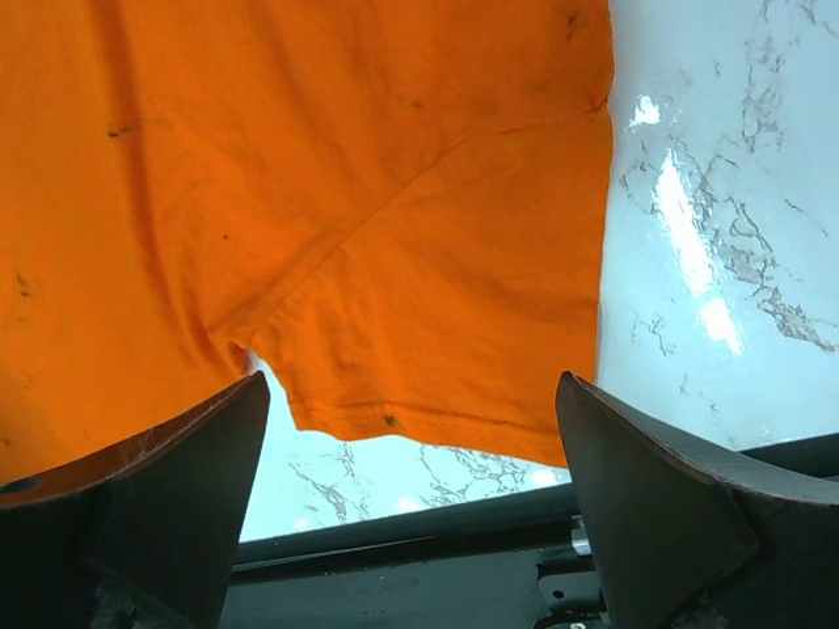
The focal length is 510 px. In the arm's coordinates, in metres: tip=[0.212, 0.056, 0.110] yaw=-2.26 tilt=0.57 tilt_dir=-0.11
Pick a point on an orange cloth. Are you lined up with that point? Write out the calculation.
Orange cloth: at (350, 189)
Spot straight below the gripper: (479, 284)
Gap right in the image ≈ -0.060 m
Gap up in the image ≈ 0.040 m
Image right, in the arm's axes = (cos(yaw), sin(yaw)) = (cos(-2.26), sin(-2.26)) = (-0.636, -0.772)
Image up, in the arm's axes = (-sin(yaw), cos(yaw)) = (0.772, -0.636)
Move = gap right * image right + gap up * image up = -0.060 * (-0.636, -0.772) + 0.040 * (0.772, -0.636) = (0.069, 0.021) m
Goal = tip + move = (0.212, 0.056) + (0.069, 0.021) = (0.281, 0.077) m
Length of the move = sqrt(0.069^2 + 0.021^2) = 0.072 m
Lined up (within 0.02 m)? 0.072 >= 0.02, so no
